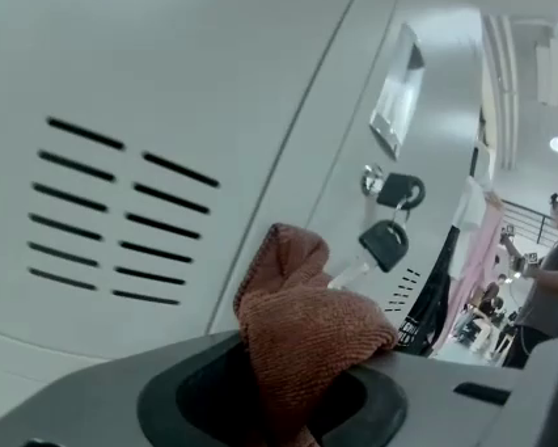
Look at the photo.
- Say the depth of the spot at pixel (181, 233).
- Estimated at 8 centimetres.
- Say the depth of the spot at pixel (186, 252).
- Estimated at 8 centimetres.
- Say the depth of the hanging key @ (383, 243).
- Estimated at 10 centimetres.
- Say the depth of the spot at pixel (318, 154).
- Estimated at 10 centimetres.
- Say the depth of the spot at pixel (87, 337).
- Estimated at 6 centimetres.
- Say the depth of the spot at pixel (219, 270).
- Estimated at 9 centimetres.
